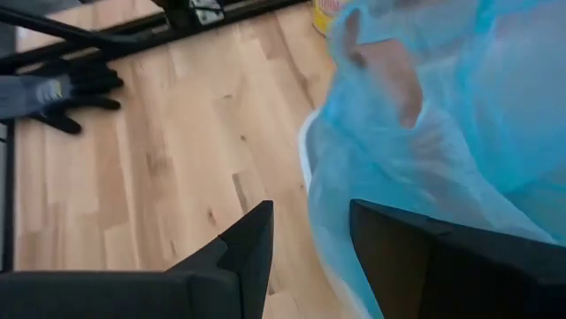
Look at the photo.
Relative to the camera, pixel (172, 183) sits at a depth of 48 centimeters.
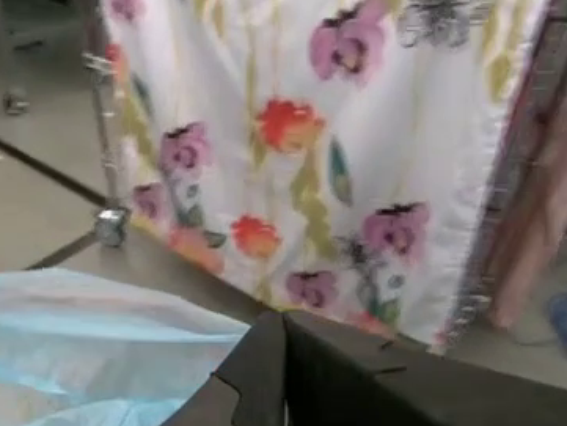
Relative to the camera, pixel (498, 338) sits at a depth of 168 centimeters.
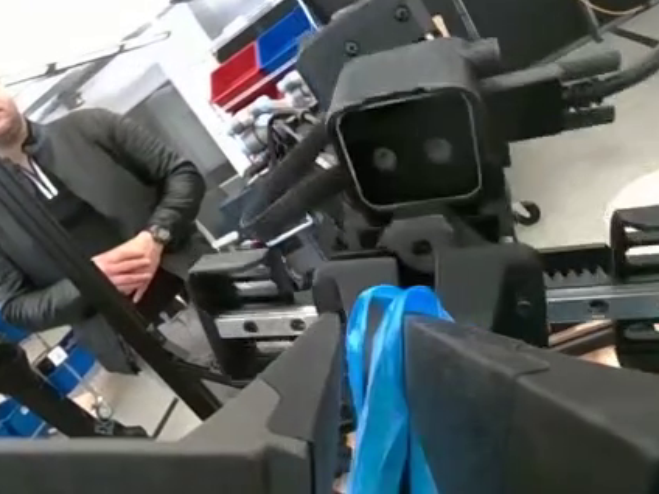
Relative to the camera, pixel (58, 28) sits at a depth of 429 centimeters.
